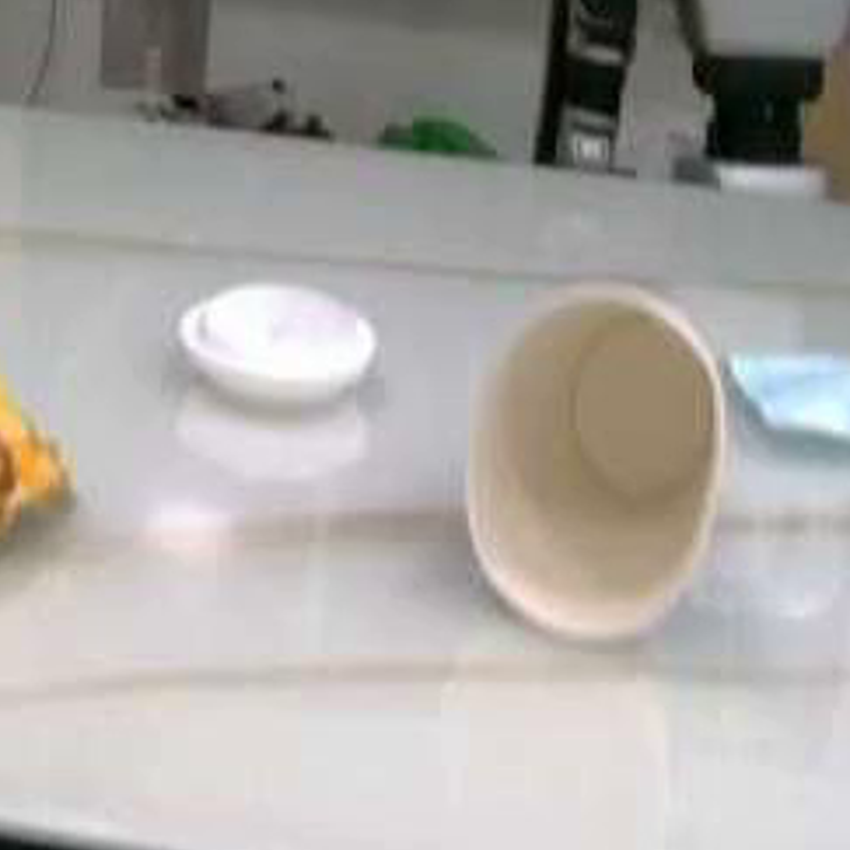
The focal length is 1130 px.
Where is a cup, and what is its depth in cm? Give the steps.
Location: (599, 428)
Edges: (474, 444), (717, 478)
Size in pixels = sqrt((717 - 474)^2 + (478 - 444)^2) = 245 px
True size: about 8.0 cm
Depth = focal length * true size / size in pixels = 1130 * 8.0 / 245 = 36.9 cm
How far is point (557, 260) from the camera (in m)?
0.76
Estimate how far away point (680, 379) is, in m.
0.37
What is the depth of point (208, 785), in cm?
31.4
